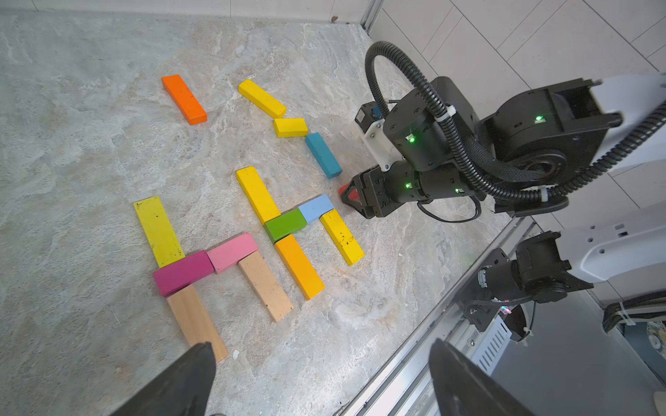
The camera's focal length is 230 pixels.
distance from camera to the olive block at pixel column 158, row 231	28.7 cm.
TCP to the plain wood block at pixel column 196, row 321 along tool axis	12.4 cm.
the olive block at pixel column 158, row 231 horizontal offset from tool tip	20.3 cm to the left.
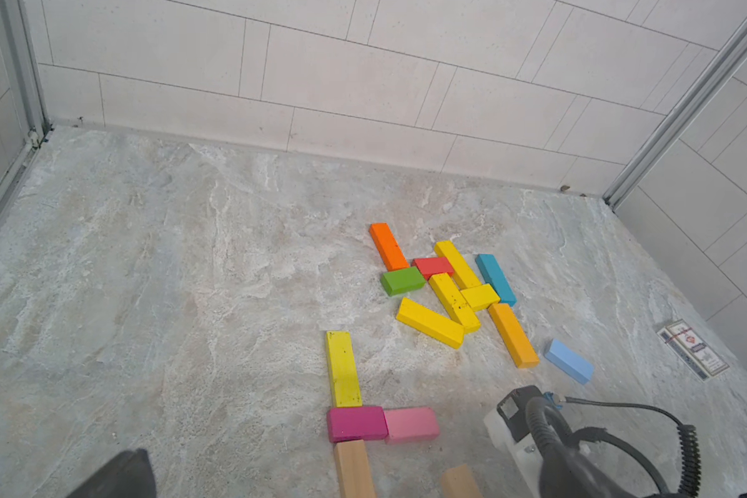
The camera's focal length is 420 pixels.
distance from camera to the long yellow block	46.2 cm.
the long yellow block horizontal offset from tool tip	0.9 cm to the left.
